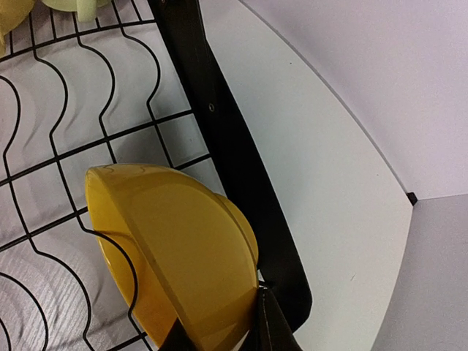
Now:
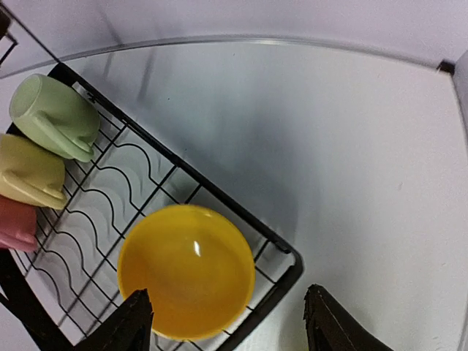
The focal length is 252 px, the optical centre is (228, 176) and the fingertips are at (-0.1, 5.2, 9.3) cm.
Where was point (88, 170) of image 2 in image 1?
[62, 36]
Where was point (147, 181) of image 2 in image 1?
[130, 105]
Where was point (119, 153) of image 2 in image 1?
[116, 45]
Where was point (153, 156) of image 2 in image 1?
[165, 80]
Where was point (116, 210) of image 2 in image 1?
[66, 114]
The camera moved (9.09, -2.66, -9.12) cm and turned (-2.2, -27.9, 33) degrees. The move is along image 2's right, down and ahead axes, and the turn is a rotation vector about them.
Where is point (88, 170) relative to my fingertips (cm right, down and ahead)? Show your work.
Match in image 1: (62, 36)
Lens distortion: too large to triangulate
Estimated depth ≈ 28.6 cm
Right of the camera ≈ -17.8 cm
Down from the camera ≈ -0.7 cm
From the fingertips = (right, down, depth) − fingertips = (-17.8, -0.7, 28.6) − (-0.1, 5.2, 9.3) = (-17.7, -5.9, 19.3) cm
Between the fingers? no
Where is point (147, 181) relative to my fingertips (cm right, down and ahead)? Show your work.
Match in image 1: (130, 105)
Lens distortion: noticeable, but triangulation still works here
Corrected for the turn = (130, 105) rotated by (2.2, 27.9, -33) degrees = (228, 128)
Disparity in x = 228 − 147 = 81 px
Pixels from centre = 228 − 228 = 0 px
Depth = (focal length × move right − pixels from centre × move ahead) / disparity = (252 × 9.09 − 0 × (-9.12)) / 81 = (2290.68 − 0) / 81 = 2290.68 / 81 = 28.3 cm
Right of the camera ≈ -9.5 cm
Down from the camera ≈ 0.6 cm
From the fingertips = (right, down, depth) − fingertips = (-9.5, 0.6, 28.3) − (-0.1, 5.2, 9.3) = (-9.4, -4.6, 19.0) cm
Between the fingers? no
